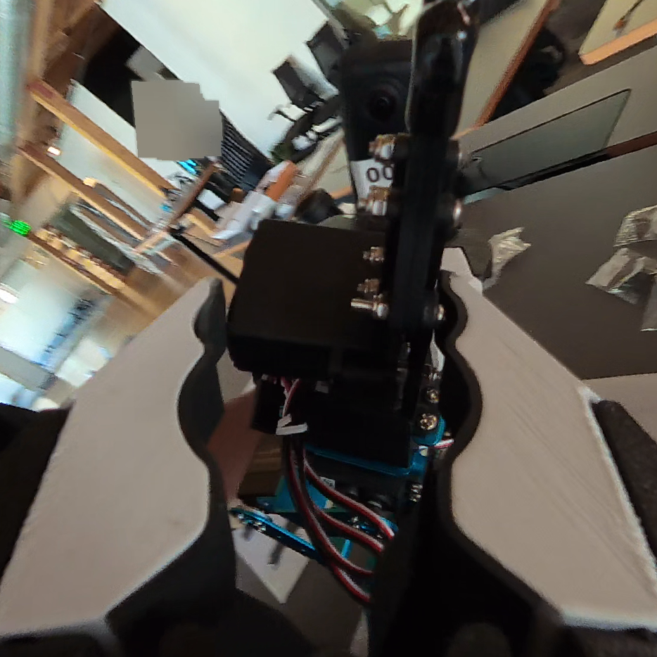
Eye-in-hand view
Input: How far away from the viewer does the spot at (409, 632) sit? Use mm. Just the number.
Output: 268
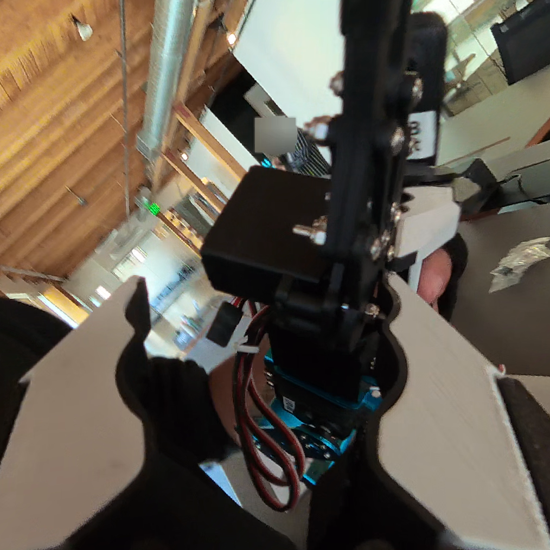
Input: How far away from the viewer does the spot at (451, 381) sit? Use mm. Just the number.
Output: 87
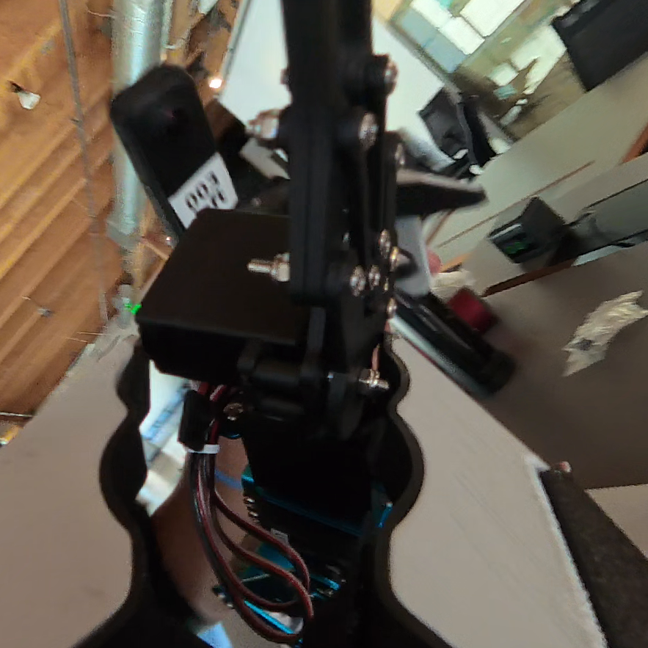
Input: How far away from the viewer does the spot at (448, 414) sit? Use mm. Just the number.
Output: 105
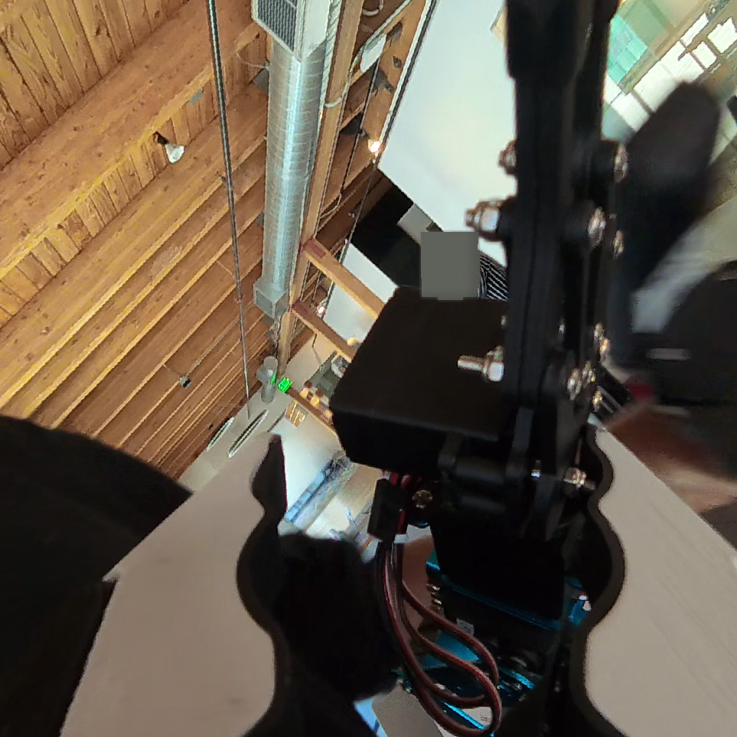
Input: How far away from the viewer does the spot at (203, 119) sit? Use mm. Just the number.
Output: 5008
